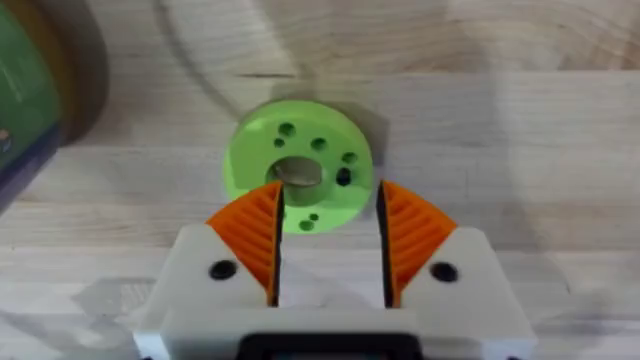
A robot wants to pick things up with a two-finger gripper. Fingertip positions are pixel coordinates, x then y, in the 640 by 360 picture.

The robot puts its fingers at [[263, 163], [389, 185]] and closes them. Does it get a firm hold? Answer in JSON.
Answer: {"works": false, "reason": "finger_hits_object"}

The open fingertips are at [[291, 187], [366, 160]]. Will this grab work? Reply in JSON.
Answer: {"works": false, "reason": "too_narrow"}

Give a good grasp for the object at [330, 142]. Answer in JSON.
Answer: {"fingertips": [[274, 198], [364, 111]]}

